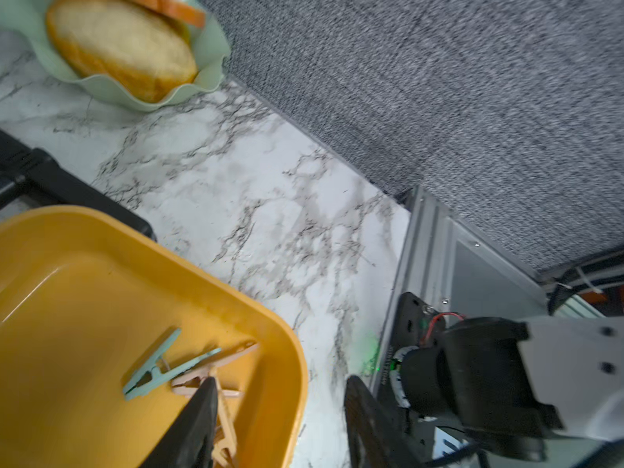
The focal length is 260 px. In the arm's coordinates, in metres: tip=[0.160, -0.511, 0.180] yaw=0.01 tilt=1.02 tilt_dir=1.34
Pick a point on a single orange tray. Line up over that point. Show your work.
Single orange tray: at (15, 317)
Going straight down, the gripper lands at: (211, 392)
Offset right in the picture: about -0.152 m
Offset up in the picture: about 0.047 m
Picture right, in the arm's axes = (cos(yaw), sin(yaw)) = (cos(0.01), sin(0.01)) = (1.000, 0.010)
Picture up, in the arm's axes = (-sin(yaw), cos(yaw)) = (-0.010, 1.000)
Move = offset right * picture right + offset up * picture up = -0.152 * (1.000, 0.010) + 0.047 * (-0.010, 1.000) = (-0.152, 0.045) m
Goal = tip + move = (0.160, -0.511) + (-0.152, 0.045) = (0.008, -0.466) m
Length of the move = sqrt((-0.152)^2 + 0.045^2) = 0.159 m
Lined up before moving (within 0.02 m)? 0.159 >= 0.02, so no
